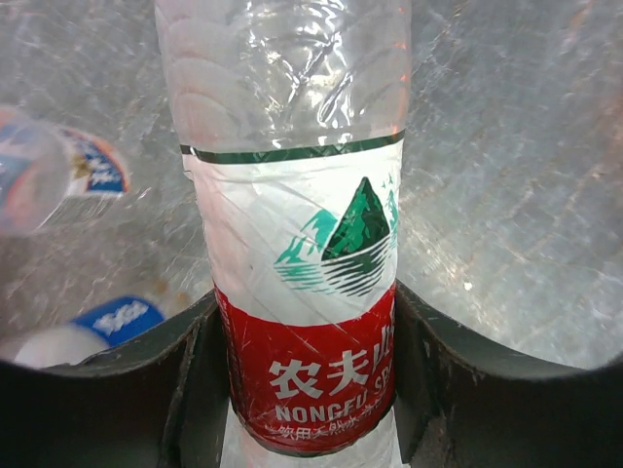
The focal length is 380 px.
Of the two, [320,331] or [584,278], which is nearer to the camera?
[320,331]

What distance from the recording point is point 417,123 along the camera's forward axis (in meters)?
0.346

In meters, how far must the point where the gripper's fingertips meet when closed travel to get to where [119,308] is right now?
0.167

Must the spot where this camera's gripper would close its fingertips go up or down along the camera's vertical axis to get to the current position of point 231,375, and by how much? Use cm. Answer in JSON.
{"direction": "down", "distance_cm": 2.2}

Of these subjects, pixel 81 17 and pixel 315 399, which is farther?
pixel 81 17

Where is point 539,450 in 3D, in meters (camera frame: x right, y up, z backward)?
(0.031, -0.030, -0.053)

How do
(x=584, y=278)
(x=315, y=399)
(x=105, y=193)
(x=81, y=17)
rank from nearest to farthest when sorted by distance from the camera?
(x=315, y=399) → (x=105, y=193) → (x=81, y=17) → (x=584, y=278)

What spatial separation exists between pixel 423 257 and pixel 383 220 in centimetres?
28.1

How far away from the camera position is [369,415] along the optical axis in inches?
4.16

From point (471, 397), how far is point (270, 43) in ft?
0.241

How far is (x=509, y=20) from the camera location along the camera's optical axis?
342mm

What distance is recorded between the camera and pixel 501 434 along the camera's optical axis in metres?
0.059

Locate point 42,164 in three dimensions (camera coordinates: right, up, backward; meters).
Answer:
(-0.146, 0.037, -0.200)

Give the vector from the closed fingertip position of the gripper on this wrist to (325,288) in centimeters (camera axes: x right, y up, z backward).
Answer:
(0.4, 0.8, 6.4)

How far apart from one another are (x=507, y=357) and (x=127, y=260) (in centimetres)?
34.4

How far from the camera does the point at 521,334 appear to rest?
14.22 inches

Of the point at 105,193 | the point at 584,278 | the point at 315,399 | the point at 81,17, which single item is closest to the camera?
the point at 315,399

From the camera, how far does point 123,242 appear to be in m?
0.346

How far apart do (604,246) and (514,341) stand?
0.406 feet

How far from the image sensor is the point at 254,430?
0.355ft

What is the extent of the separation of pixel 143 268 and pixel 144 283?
14 millimetres

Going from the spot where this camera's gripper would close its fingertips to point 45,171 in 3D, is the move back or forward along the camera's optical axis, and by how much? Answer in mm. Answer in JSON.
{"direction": "forward", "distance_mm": 52}

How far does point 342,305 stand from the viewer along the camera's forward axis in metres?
0.088

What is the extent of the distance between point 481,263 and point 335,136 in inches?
12.66

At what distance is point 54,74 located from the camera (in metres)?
0.335

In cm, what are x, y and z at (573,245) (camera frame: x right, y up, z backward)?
(24.2, -1.0, -35.7)

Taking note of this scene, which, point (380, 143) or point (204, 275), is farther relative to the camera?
point (204, 275)
